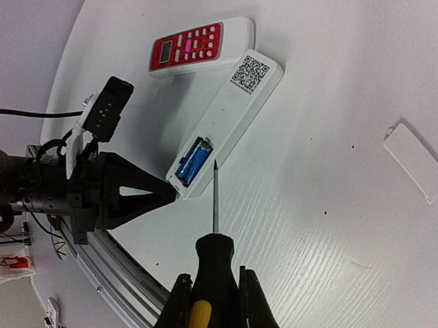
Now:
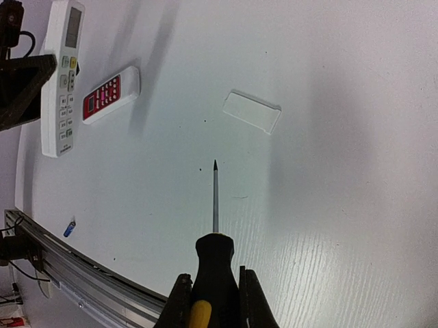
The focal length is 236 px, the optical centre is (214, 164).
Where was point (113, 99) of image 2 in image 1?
[206, 56]
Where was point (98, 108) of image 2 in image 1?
[177, 61]
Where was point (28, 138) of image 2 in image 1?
[68, 70]
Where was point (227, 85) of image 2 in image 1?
[398, 109]
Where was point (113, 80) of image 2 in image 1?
[209, 28]
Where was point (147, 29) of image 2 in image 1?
out of view
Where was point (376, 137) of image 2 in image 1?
out of view
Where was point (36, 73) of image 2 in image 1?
moved
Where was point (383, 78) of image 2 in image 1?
out of view
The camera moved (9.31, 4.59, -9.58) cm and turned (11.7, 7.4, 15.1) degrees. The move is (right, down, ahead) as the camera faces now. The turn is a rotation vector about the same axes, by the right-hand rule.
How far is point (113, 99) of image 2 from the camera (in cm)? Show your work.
Same point in image 1: (206, 56)
Lens distortion: too large to triangulate
Estimated depth ≈ 32.1 cm
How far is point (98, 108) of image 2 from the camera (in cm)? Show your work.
Same point in image 1: (177, 61)
Lens distortion: too large to triangulate
Estimated depth ≈ 33.5 cm
